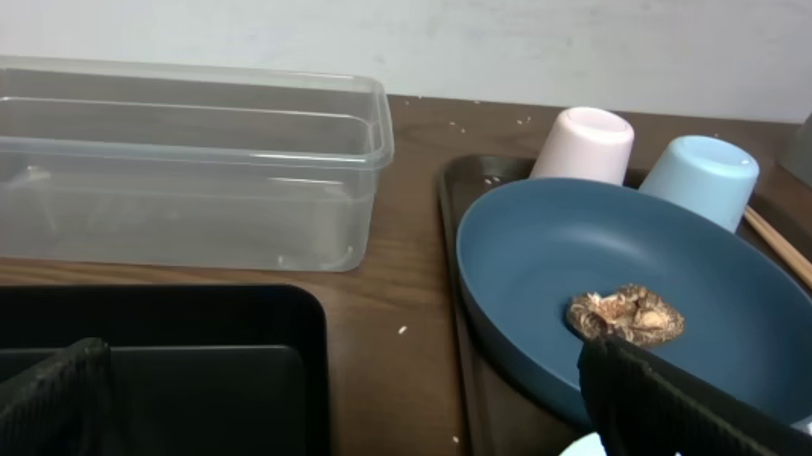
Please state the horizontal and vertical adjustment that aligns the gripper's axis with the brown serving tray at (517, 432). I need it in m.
0.086 m right and 0.151 m down.
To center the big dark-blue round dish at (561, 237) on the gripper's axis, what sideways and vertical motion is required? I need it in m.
0.155 m right and 0.120 m down.
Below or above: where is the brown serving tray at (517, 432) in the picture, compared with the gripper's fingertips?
Below.
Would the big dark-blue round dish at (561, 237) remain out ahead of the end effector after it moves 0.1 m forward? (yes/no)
Yes.
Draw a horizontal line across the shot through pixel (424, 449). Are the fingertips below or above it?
Above.
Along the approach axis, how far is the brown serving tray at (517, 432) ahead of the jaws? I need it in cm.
10.0 cm.
